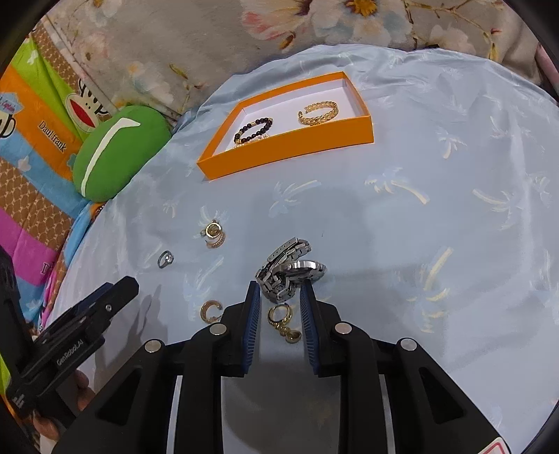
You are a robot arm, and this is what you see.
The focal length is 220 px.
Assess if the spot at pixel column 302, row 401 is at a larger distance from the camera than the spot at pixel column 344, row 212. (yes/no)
No.
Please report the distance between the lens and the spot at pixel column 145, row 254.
The depth is 0.224 meters.
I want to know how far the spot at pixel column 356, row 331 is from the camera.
0.072 meters.
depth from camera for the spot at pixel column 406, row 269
I'd estimate 0.110 meters.
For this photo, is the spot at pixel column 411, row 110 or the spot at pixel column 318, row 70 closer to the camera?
The spot at pixel column 411, row 110, it seems.
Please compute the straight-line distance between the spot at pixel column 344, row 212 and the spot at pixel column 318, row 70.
It comes to 0.343 meters.
